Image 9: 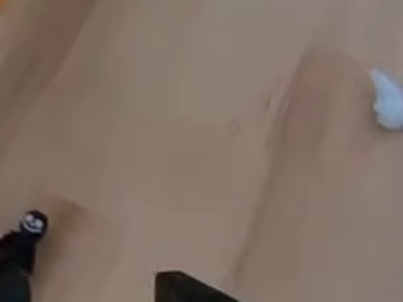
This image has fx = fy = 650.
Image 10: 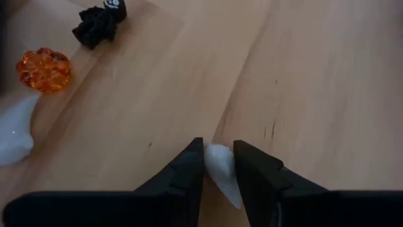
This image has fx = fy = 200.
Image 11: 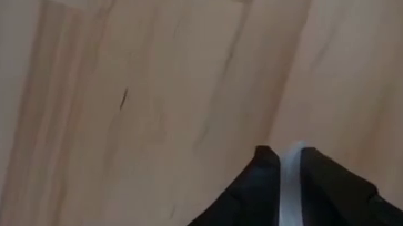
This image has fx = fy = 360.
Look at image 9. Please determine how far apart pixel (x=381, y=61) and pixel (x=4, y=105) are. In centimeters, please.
about 19.7cm
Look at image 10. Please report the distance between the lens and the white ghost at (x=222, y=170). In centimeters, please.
about 9.5cm
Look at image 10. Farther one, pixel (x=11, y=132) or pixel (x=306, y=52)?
pixel (x=306, y=52)
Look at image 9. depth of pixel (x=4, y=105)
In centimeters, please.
about 30.5cm
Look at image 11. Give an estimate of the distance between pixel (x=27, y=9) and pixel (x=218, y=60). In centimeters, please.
about 7.0cm
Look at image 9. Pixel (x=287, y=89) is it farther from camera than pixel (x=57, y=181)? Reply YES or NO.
YES
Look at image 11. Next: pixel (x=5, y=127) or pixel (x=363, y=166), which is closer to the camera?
pixel (x=363, y=166)
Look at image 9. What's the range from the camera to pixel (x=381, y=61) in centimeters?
about 37.1cm
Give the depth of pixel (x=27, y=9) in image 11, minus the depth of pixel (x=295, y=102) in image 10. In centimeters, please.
2.4cm
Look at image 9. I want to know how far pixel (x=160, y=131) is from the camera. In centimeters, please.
about 31.8cm
